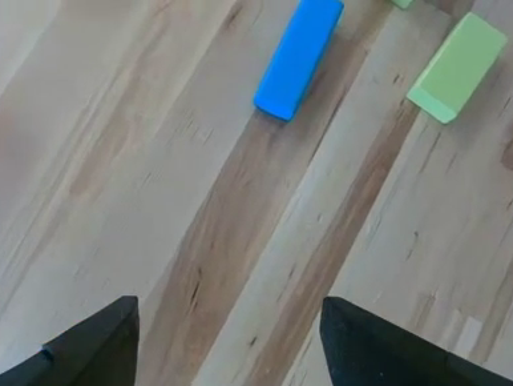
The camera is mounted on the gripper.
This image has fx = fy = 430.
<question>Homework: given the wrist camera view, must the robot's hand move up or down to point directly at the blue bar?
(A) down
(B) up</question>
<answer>B</answer>
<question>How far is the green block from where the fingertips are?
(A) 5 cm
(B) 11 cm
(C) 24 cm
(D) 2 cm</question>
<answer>C</answer>
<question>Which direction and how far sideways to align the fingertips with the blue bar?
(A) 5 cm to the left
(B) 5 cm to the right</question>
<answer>B</answer>
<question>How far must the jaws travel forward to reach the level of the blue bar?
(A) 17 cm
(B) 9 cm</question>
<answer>A</answer>
